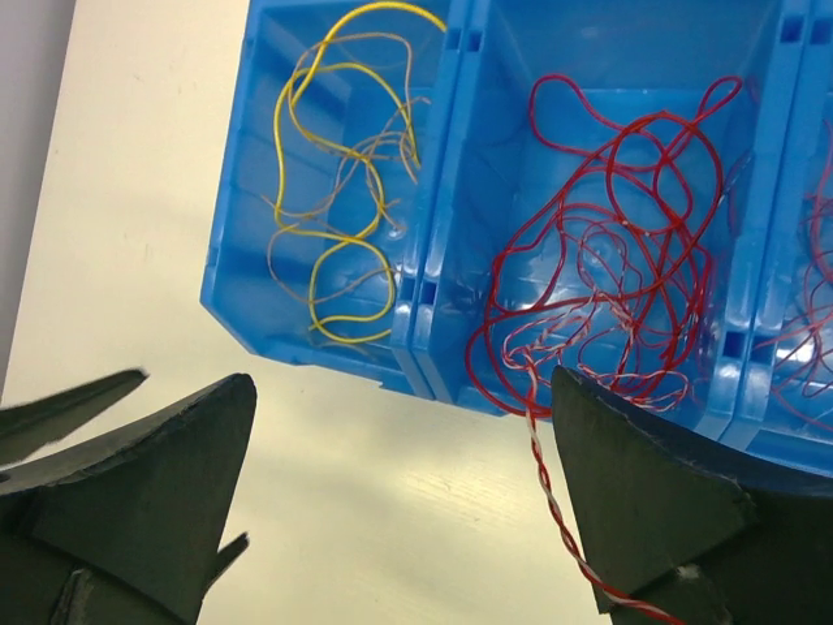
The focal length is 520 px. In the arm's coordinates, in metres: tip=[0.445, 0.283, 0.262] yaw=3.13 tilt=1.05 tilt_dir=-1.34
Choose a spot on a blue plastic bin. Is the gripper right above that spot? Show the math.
Blue plastic bin: at (345, 107)
Where the gripper would land: (528, 380)
Offset right in the image ≈ -0.137 m
Offset up in the image ≈ 0.217 m
Image right, in the arm's axes = (cos(yaw), sin(yaw)) = (cos(3.13), sin(3.13)) = (-1.000, 0.012)
Image up, in the arm's axes = (-sin(yaw), cos(yaw)) = (-0.012, -1.000)
Move = offset right · image right + offset up · image up = -0.137 · (-1.000, 0.012) + 0.217 · (-0.012, -1.000) = (0.134, -0.219) m
Target = tip + move = (0.445, 0.283) + (0.134, -0.219) = (0.579, 0.064) m
Length of the move = √(0.134² + (-0.219)²) = 0.257 m
Lined up (within 0.02 m)? 0.257 ≥ 0.02, so no
